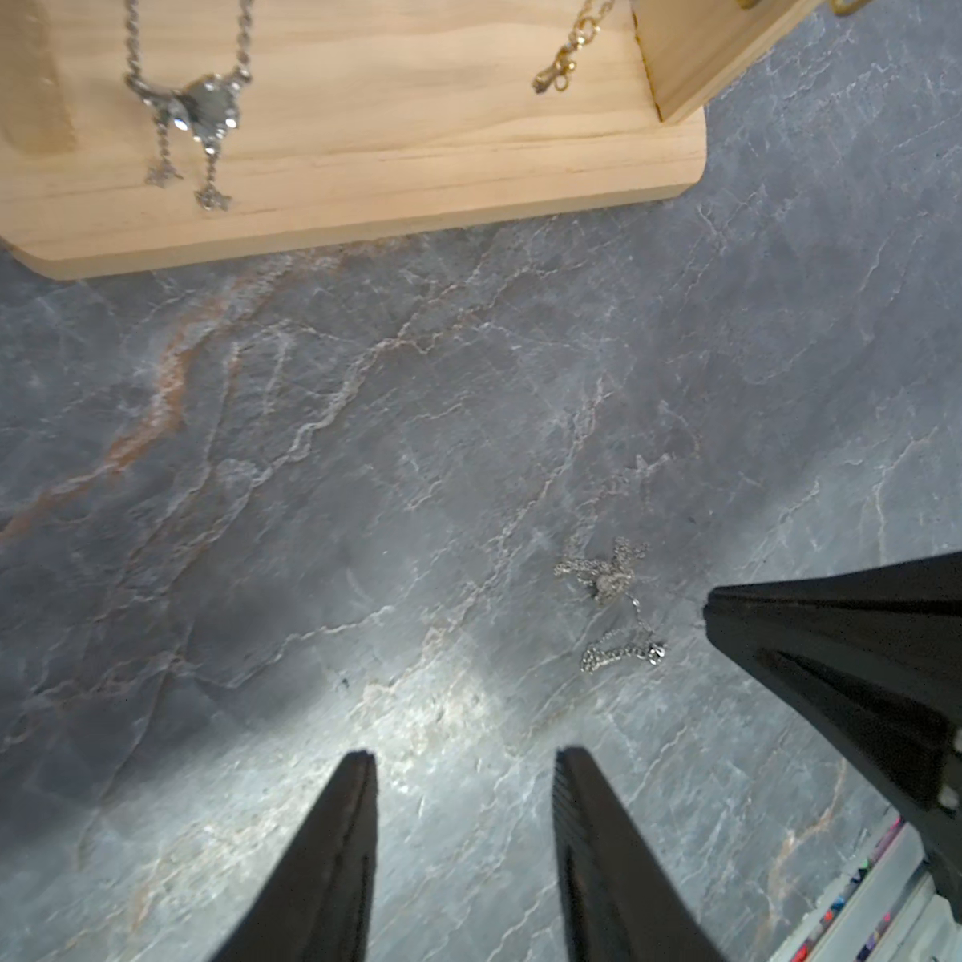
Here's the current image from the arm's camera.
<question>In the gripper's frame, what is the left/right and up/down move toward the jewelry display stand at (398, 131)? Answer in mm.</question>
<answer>left by 17, up by 101</answer>
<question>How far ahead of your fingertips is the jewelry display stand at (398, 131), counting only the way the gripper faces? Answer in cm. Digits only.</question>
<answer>12.8</answer>
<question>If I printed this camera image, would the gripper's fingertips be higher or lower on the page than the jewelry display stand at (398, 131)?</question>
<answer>lower</answer>
